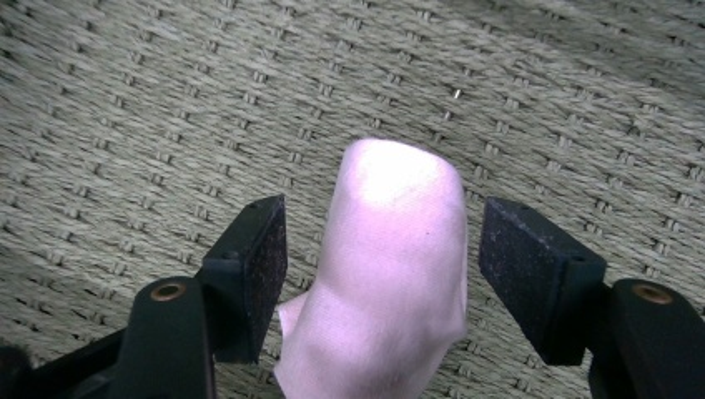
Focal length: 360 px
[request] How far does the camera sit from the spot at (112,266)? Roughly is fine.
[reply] Around 15 cm.
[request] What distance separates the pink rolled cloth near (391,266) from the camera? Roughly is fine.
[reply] Around 10 cm.
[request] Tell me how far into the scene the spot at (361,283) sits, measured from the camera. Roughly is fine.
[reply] Around 10 cm.
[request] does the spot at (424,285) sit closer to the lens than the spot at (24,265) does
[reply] Yep.
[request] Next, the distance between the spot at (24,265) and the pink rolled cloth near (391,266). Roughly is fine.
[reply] Around 16 cm.
